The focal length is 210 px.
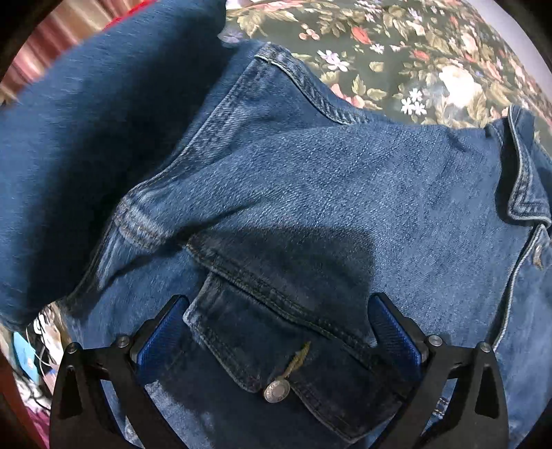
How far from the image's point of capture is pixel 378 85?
0.400 ft

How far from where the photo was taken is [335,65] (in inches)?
4.77

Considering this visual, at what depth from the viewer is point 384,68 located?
0.397ft

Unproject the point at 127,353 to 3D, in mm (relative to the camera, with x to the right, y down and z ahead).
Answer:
(-56, 45, 54)

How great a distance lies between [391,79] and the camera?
12.0 centimetres

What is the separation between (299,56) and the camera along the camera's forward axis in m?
0.12

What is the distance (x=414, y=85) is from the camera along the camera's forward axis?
0.372ft

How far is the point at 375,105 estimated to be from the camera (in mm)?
123

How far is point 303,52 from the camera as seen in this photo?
0.12 meters

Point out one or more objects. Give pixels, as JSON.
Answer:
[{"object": "denim jacket", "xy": [311, 180]}, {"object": "chest pocket", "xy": [276, 352]}, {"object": "snap button", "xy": [277, 391]}, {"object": "floral bedspread", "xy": [397, 45]}]
